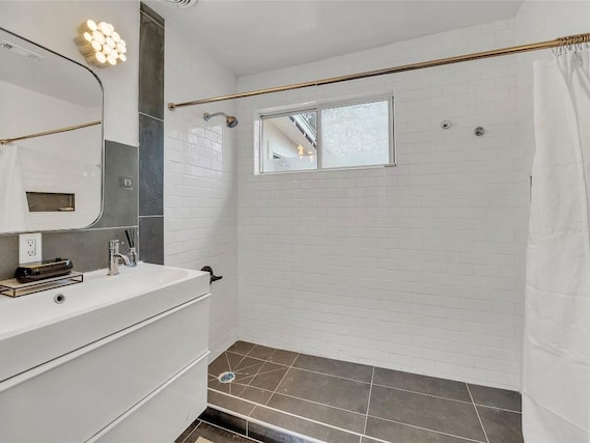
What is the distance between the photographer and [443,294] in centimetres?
214

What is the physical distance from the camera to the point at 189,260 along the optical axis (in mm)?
2083

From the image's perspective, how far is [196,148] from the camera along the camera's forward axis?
84.7 inches

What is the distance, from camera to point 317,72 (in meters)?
2.45

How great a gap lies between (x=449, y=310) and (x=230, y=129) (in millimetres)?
2401

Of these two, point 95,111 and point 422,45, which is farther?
point 422,45

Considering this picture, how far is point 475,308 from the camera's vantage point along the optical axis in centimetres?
208

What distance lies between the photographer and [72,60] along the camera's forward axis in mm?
1316

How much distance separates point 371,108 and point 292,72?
2.62ft

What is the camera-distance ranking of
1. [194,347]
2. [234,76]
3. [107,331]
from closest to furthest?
1. [107,331]
2. [194,347]
3. [234,76]

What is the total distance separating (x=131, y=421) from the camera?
1.02 m

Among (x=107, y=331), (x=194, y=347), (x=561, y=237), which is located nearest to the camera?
(x=107, y=331)

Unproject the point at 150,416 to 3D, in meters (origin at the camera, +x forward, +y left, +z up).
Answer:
(1.11, 0.60, -0.80)

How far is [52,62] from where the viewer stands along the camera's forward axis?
4.10 feet

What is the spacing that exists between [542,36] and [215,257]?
104 inches

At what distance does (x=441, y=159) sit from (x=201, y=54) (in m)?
2.07

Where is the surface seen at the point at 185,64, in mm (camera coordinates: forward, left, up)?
(2031, 831, 1178)

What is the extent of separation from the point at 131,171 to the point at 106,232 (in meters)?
0.39

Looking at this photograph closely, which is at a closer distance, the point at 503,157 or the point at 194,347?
the point at 194,347

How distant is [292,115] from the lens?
8.77 feet

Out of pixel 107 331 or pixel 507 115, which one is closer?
pixel 107 331

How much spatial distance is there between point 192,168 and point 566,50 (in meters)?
2.16

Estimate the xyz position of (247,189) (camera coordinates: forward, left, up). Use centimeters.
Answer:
(265, 47, 31)
